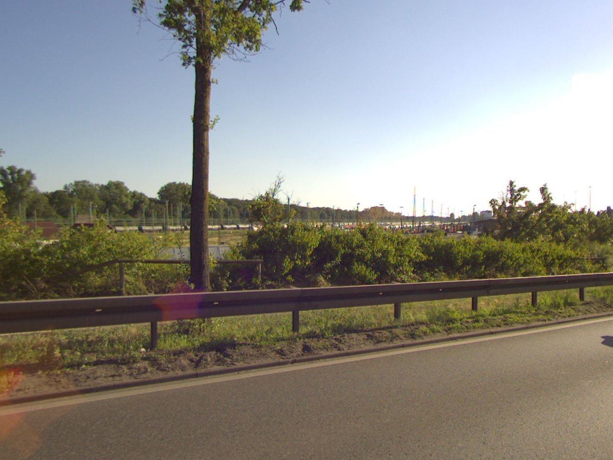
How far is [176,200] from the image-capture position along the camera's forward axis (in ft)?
19.8

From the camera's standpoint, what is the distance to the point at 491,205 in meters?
21.5

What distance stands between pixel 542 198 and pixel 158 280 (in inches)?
718

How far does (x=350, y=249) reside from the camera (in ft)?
38.7

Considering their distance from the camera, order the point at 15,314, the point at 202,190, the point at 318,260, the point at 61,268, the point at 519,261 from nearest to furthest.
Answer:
the point at 15,314, the point at 202,190, the point at 61,268, the point at 318,260, the point at 519,261

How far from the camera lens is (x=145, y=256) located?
983cm

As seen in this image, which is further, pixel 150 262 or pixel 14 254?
pixel 150 262

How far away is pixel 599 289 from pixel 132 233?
1103 cm

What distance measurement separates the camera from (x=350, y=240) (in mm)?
11932

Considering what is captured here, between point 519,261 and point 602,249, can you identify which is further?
point 602,249

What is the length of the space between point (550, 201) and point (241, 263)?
1669 cm

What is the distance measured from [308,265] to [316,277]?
18.0 inches

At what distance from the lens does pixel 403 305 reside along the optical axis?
8762 mm

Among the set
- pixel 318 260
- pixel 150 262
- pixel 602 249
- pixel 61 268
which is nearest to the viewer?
pixel 61 268

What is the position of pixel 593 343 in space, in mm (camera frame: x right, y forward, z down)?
(4292, 6539, 1638)

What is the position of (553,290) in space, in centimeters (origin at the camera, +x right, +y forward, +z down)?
(602, 1069, 143)

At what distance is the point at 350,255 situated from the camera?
465 inches

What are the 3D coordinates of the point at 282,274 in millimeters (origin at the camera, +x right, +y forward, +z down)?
(-586, 10685, 1056)

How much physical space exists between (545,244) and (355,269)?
34.6ft

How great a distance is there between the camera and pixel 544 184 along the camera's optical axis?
2357cm

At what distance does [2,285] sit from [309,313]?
577 centimetres

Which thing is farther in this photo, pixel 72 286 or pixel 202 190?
pixel 72 286

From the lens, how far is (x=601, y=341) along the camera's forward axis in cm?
665
